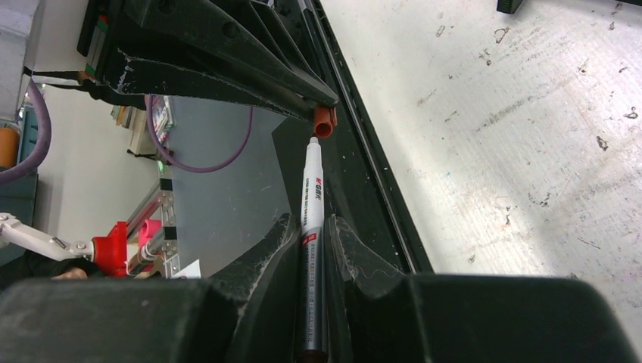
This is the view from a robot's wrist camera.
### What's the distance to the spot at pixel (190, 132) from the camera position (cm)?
approximately 73.6 cm

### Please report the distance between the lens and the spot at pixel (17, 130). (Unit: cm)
approximately 209.5 cm

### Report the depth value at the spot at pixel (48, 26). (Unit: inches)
approximately 5.4 in

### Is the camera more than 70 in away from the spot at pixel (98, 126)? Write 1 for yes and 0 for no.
1

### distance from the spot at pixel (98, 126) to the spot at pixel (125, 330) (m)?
approximately 2.915 m

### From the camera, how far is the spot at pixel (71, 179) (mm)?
approximately 2143 mm

